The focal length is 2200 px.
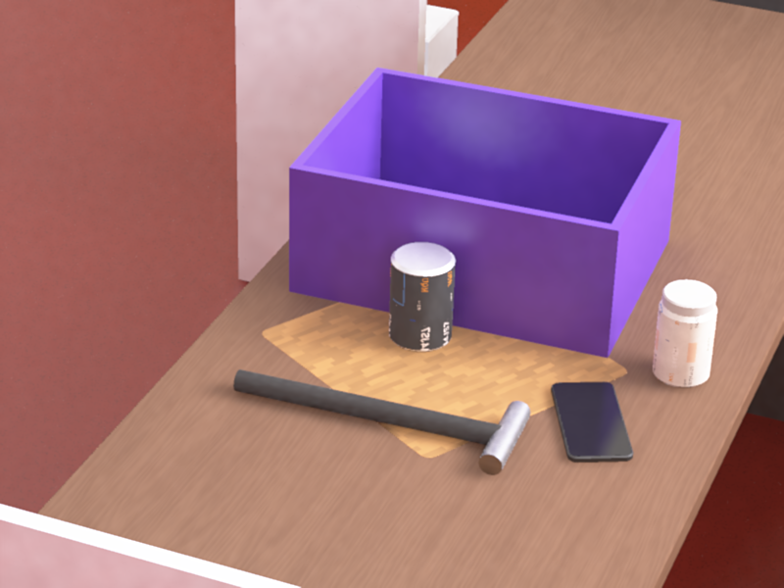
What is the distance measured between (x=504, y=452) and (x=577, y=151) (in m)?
0.558

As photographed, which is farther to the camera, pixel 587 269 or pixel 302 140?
pixel 302 140

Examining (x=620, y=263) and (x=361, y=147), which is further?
(x=361, y=147)

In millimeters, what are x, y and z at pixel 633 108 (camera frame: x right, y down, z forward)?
(344, -265, 3135)

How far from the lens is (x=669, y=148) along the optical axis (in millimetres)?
2683

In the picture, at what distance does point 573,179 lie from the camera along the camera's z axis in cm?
279.8

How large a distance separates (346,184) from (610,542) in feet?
1.856

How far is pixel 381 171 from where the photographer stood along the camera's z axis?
113.79 inches

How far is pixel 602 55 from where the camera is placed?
3287 mm

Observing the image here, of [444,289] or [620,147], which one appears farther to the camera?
[620,147]

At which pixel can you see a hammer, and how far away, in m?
(398, 415), 2.416 m

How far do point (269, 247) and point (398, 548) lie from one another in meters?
1.893

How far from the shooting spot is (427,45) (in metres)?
4.008

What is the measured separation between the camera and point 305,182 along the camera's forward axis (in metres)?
2.590

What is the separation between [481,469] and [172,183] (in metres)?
2.230

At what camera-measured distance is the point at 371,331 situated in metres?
2.601

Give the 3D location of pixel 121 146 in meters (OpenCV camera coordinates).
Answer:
(-0.569, -0.309, 4.617)

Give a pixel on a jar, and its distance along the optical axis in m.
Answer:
(685, 333), 2.469 m

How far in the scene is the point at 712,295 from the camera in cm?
247.5
